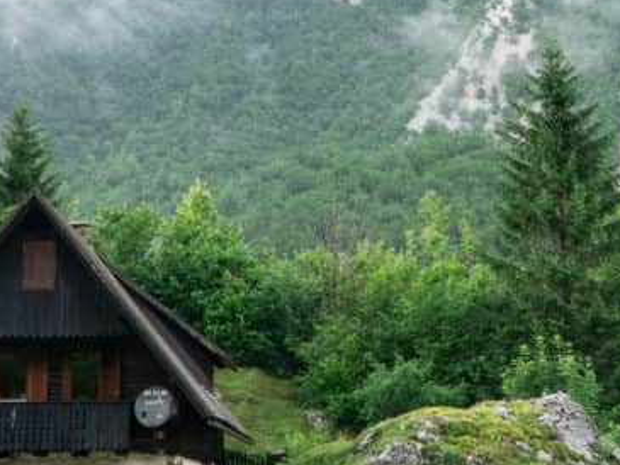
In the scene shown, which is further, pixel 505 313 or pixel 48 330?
pixel 505 313

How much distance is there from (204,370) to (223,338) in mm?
13999

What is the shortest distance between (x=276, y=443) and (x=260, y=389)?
30.8 feet

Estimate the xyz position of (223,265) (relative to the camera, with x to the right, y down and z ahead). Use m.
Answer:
(-4.22, 1.57, 64.99)

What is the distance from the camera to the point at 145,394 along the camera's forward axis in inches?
1448

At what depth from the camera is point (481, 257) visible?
190 ft

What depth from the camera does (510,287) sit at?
52884 mm

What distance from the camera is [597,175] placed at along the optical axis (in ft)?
178

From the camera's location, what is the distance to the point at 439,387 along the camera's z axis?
49.7 m

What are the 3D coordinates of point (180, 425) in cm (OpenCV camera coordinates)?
(-361, 539, 3791)

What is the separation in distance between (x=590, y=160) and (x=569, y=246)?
374 centimetres

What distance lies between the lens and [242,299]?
62842 millimetres

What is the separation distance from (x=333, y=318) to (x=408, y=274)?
517cm

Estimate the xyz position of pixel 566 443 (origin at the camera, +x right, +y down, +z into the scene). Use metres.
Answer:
(7.52, 6.14, 38.79)

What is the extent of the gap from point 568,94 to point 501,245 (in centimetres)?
690

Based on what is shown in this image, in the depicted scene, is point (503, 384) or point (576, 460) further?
point (503, 384)

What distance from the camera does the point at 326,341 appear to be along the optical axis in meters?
56.2

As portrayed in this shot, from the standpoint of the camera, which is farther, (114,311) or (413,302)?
(413,302)

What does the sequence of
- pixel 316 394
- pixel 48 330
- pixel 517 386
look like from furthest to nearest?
1. pixel 316 394
2. pixel 517 386
3. pixel 48 330

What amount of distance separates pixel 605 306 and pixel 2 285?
2482 cm

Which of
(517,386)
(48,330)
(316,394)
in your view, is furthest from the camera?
(316,394)

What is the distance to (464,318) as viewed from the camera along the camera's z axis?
177ft

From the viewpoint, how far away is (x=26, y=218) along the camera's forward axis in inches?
1481
